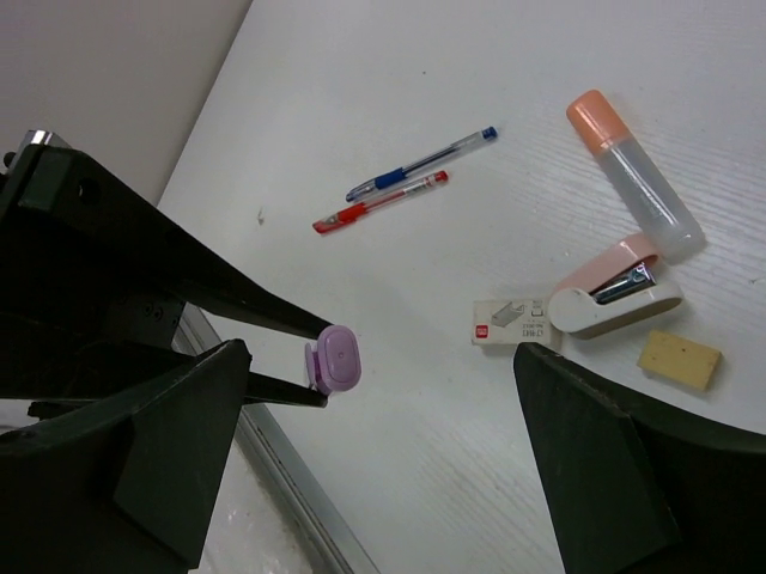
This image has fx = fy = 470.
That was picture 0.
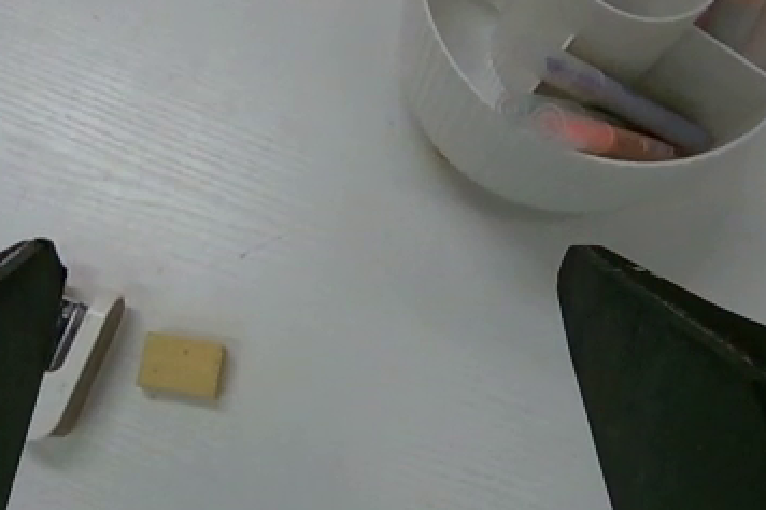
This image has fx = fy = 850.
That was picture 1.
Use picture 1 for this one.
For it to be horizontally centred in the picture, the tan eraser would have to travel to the right.
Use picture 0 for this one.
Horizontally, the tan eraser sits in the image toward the right.
